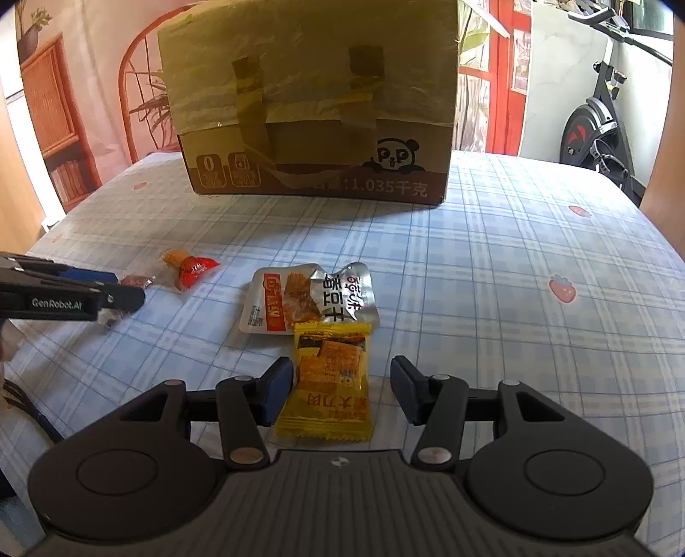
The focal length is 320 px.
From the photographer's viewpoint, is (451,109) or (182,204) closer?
(451,109)

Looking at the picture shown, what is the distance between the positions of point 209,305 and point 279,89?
0.195 metres

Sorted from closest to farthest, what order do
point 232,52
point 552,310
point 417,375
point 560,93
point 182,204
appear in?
point 417,375, point 552,310, point 232,52, point 182,204, point 560,93

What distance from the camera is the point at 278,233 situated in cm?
27.5

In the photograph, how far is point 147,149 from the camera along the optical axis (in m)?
0.592

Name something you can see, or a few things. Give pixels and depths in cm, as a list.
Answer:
- taped cardboard box (312, 107): 25.0 cm
- yellow snack packet (327, 385): 13.1 cm

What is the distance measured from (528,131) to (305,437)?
168.9 centimetres

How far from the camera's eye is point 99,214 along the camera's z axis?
36.7 cm

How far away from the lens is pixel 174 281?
0.781 ft

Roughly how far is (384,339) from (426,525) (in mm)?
146

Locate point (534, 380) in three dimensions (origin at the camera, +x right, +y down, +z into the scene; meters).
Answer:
(0.109, 0.053, 0.149)

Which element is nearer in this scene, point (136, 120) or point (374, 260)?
point (374, 260)

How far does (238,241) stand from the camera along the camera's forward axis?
27.2cm

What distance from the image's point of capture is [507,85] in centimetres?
50.9

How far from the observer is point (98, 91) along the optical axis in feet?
1.520

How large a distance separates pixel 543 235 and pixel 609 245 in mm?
83

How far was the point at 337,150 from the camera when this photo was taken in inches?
10.81

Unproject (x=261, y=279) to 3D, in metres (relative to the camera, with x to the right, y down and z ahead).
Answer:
(-0.054, -0.003, 0.217)
